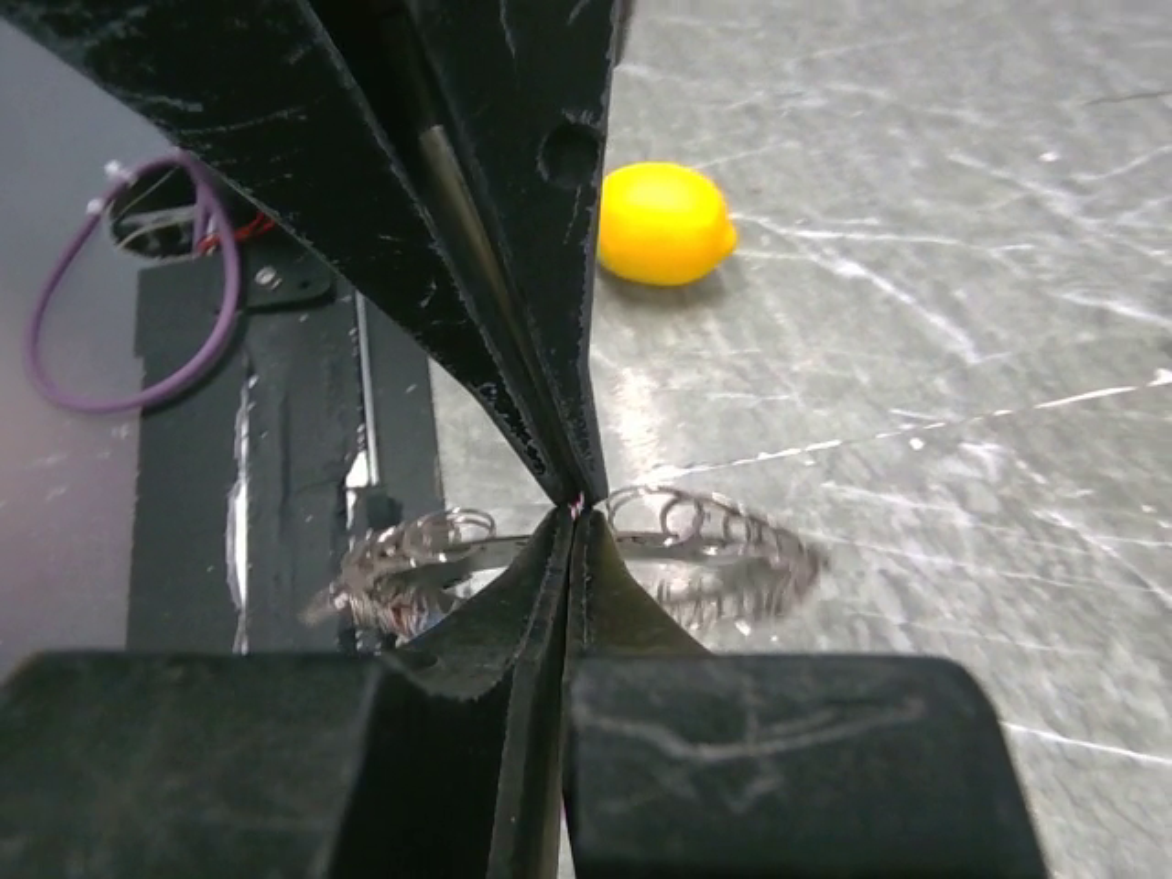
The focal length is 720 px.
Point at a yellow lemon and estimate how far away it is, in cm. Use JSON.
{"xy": [665, 227], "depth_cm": 39.2}
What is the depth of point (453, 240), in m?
0.10
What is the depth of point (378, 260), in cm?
9.2
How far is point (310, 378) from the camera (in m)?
0.41
